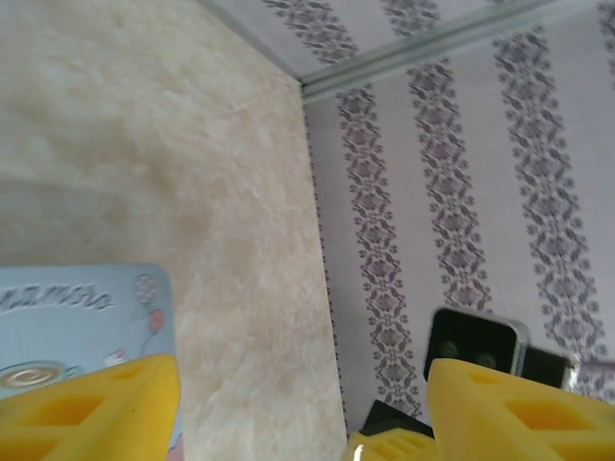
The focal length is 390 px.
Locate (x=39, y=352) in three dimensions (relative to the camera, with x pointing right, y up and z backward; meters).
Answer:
(-0.115, -0.052, -0.161)

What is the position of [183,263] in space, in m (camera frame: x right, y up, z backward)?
(-0.114, -0.030, -0.352)

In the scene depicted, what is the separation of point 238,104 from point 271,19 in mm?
166

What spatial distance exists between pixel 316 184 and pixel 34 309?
1.978 feet

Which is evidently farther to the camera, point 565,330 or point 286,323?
point 565,330

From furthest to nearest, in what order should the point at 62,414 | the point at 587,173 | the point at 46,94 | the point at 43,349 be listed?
1. the point at 587,173
2. the point at 46,94
3. the point at 43,349
4. the point at 62,414

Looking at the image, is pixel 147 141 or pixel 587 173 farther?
pixel 587 173

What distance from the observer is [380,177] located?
0.686m

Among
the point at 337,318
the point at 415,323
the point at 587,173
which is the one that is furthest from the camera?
the point at 337,318

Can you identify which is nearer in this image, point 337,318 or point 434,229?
point 434,229

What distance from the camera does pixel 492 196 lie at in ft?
1.989

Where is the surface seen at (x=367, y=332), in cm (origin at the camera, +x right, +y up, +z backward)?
(10.6, -18.1, -68.1)

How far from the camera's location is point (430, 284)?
640 mm

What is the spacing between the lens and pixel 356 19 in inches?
22.89

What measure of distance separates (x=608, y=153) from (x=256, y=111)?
494 mm

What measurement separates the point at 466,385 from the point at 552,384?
13.2cm

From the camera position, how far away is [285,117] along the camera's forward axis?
597 mm

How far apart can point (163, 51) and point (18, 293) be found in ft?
0.970

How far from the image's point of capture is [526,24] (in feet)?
1.935

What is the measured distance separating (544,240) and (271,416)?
0.460 m

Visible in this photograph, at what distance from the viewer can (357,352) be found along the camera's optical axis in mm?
687

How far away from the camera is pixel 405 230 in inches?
26.11

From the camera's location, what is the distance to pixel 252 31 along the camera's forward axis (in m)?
0.566
